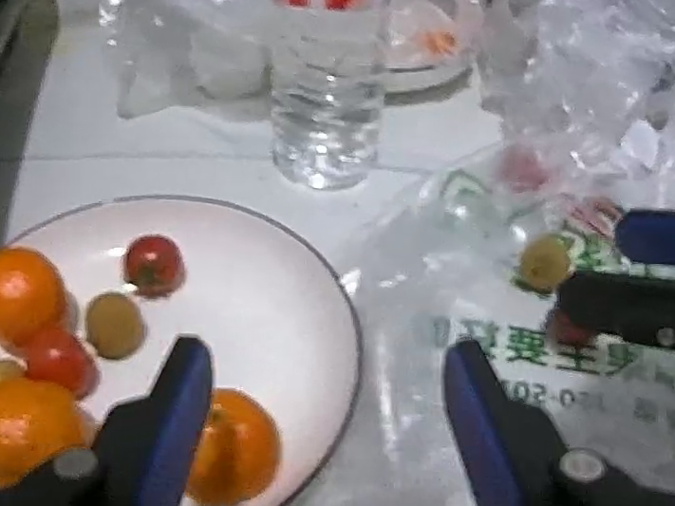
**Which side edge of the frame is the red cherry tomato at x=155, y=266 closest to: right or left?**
left

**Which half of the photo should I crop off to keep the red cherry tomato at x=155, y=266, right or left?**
right

